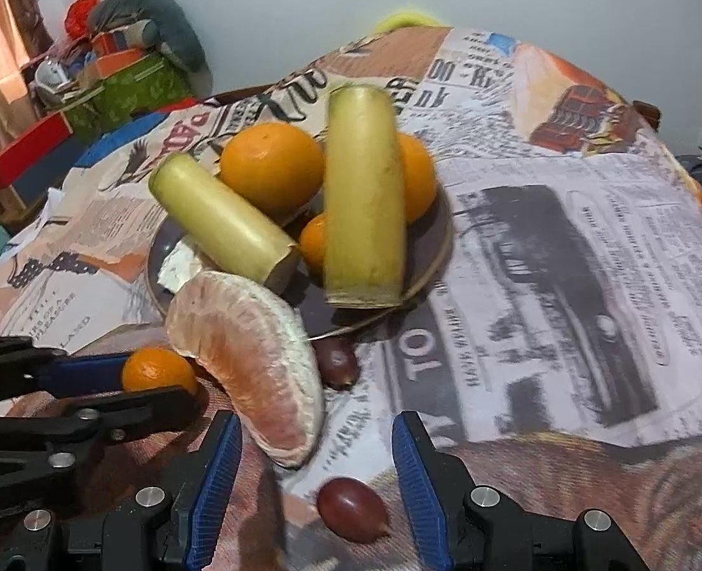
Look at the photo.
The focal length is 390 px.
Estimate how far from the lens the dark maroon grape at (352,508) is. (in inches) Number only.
4.6
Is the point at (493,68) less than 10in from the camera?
No.
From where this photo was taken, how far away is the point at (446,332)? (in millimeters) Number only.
176
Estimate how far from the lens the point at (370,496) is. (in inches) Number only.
4.7
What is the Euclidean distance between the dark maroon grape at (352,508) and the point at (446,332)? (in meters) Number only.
0.090
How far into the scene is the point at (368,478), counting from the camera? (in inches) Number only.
5.3
